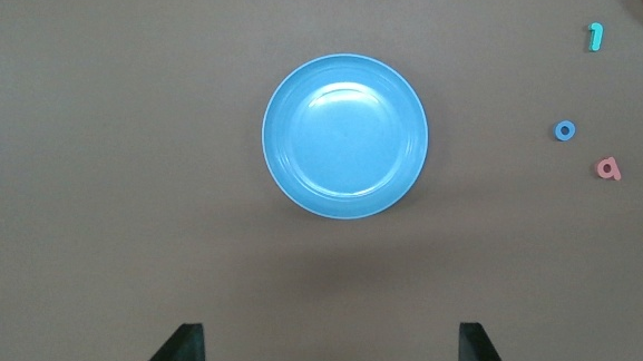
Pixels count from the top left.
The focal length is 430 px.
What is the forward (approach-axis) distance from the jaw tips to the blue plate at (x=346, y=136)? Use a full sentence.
Moving straight along its axis, the tool tip reaches the level of the blue plate at (x=346, y=136) after 37.6 centimetres.
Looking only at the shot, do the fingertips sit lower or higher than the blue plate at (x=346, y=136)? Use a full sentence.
The fingertips are lower in the shot.
